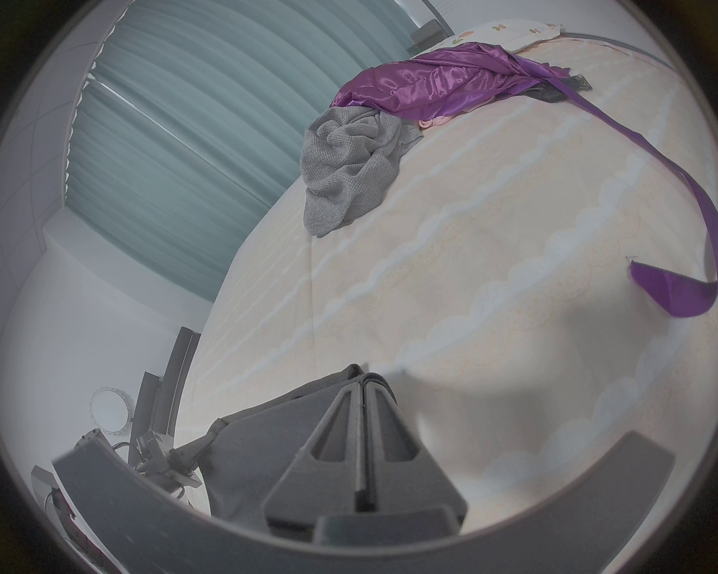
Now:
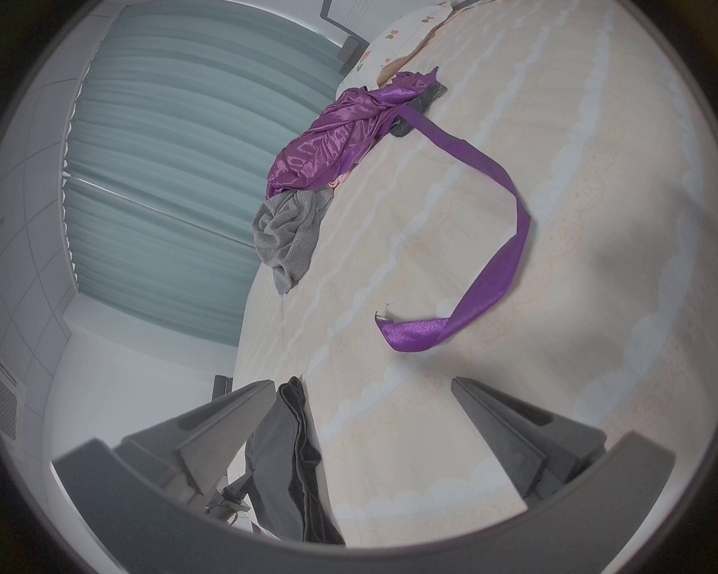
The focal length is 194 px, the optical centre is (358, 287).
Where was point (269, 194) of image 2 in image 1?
[342, 104]
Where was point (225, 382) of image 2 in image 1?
[190, 337]
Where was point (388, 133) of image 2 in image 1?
[522, 95]
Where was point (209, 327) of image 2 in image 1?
[187, 274]
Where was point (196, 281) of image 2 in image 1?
[187, 221]
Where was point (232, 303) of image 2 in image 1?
[218, 254]
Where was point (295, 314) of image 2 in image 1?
[349, 262]
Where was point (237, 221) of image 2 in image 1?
[251, 166]
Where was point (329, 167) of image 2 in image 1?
[429, 102]
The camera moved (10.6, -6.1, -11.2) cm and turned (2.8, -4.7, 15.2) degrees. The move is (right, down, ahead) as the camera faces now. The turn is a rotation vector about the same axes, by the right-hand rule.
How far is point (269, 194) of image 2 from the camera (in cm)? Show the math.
Match in image 1: (342, 104)
Lens distortion: too large to triangulate
Depth by eye ≈ 36.7 cm
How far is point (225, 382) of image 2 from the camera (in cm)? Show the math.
Match in image 1: (190, 337)
Lens distortion: too large to triangulate
Depth by eye ≈ 200.9 cm
